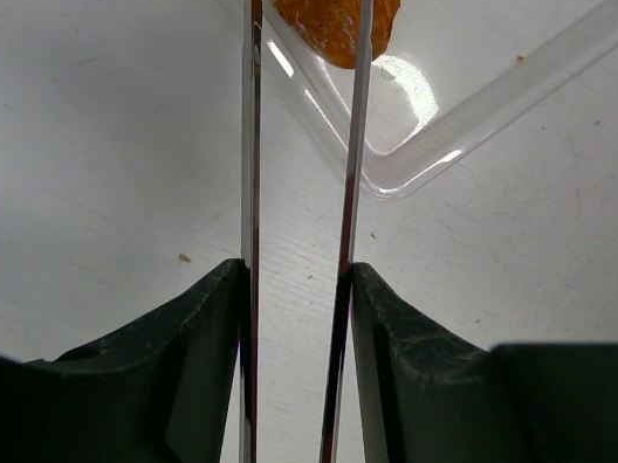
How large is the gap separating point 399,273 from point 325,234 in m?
0.052

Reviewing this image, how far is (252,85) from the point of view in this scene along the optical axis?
229 mm

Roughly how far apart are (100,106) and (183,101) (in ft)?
0.131

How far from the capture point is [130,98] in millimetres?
223

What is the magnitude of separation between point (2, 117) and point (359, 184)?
0.180 meters

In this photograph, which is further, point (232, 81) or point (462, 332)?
point (462, 332)

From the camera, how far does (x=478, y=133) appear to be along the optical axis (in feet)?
0.833

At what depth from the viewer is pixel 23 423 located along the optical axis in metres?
0.035

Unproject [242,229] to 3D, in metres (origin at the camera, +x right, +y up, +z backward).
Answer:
(-0.036, 0.001, -0.253)

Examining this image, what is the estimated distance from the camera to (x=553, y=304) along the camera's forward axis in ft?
0.984

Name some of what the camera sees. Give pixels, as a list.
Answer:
- clear tray (533,88)

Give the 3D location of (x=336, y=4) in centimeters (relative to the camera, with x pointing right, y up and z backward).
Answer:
(1.3, 10.5, -20.8)

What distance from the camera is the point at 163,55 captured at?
219 millimetres

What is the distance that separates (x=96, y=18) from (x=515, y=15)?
0.687 feet

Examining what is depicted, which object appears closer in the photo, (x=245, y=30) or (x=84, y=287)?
(x=245, y=30)

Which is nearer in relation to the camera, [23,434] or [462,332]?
[23,434]

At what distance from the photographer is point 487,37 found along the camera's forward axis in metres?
0.238

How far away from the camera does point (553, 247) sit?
0.285 metres
